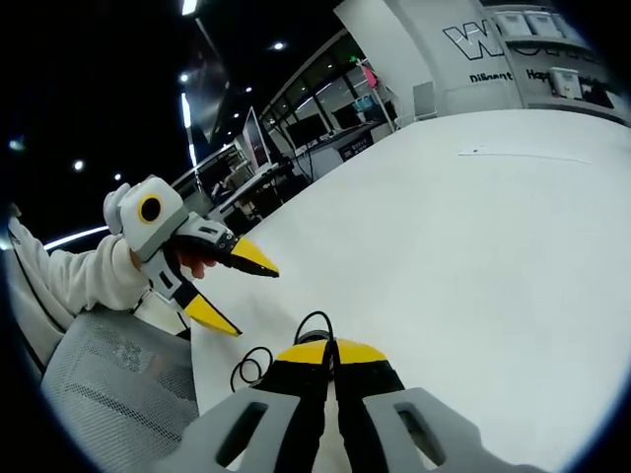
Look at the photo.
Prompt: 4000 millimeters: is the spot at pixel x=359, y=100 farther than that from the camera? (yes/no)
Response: no

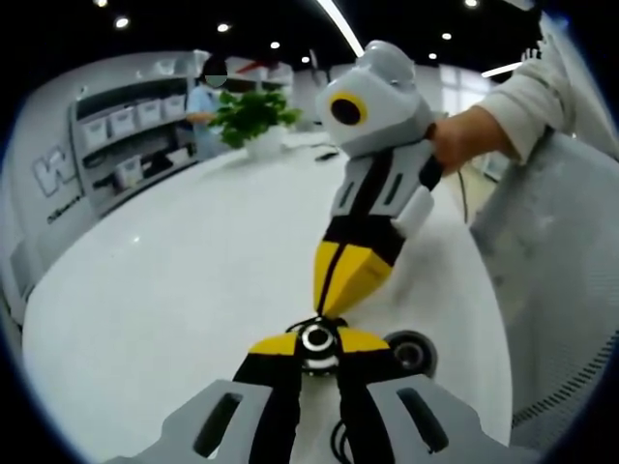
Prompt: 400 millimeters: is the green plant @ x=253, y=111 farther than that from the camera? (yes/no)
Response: yes

